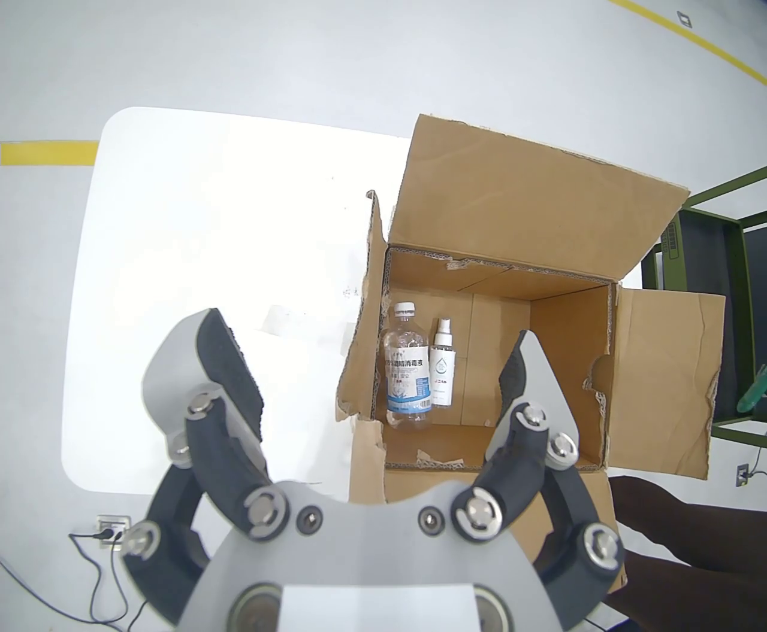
In the photo, compared with the bottle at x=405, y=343, is the box at x=507, y=236 down or up? up
Tell me which way the box at x=507, y=236 should move sideways to be centred in the frame. left
Where the bottle at x=405, y=343 currently is, that's where the printed label at x=408, y=394 should go; what's the move in the camera's left/right, up/down and forward/back directions? Use cm. left 0.3, up 6.8, forward 1.3
Is the bottle narrow enough to fit between gripper fingers that open to 9 cm? Return a boolean. true
Would the printed label turn out narrow enough for fingers spreading to 3 cm? Return a boolean. false
